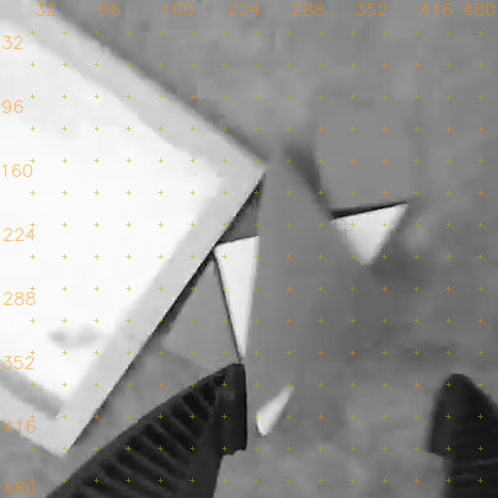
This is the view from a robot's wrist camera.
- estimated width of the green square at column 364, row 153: 4.1 cm
